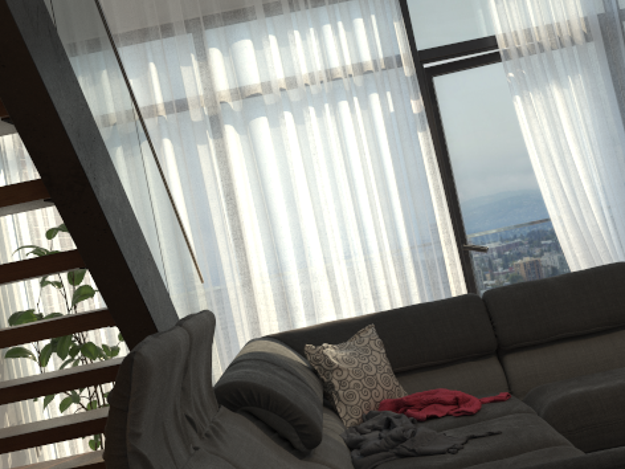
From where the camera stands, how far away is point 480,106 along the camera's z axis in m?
6.87

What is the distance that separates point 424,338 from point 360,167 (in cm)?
193

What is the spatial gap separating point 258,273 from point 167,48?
136 cm

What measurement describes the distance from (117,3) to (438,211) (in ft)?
6.90

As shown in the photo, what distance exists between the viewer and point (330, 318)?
6.54 metres

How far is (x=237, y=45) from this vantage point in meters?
6.58

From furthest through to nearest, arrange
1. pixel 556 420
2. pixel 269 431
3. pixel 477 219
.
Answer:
pixel 477 219 → pixel 556 420 → pixel 269 431

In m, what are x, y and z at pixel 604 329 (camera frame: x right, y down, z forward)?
(1.18, 0.38, 4.77)

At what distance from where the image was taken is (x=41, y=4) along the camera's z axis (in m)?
2.57

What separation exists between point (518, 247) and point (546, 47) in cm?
120

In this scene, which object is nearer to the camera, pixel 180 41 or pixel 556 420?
pixel 556 420

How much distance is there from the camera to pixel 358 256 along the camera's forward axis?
6572 mm

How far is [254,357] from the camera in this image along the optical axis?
413 centimetres

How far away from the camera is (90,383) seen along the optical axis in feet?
11.7

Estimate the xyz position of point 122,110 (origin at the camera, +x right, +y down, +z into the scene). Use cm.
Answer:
(-60, -39, 372)

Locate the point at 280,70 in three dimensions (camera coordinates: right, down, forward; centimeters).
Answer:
(-18, -92, 657)

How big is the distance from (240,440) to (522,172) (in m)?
4.15

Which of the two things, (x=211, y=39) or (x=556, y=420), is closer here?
(x=556, y=420)

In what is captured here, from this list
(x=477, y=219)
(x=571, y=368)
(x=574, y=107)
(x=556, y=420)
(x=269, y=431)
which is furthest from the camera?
(x=477, y=219)

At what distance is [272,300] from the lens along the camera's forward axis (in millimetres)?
6417

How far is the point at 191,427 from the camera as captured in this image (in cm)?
282

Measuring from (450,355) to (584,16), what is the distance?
101 inches

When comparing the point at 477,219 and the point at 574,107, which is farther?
the point at 477,219
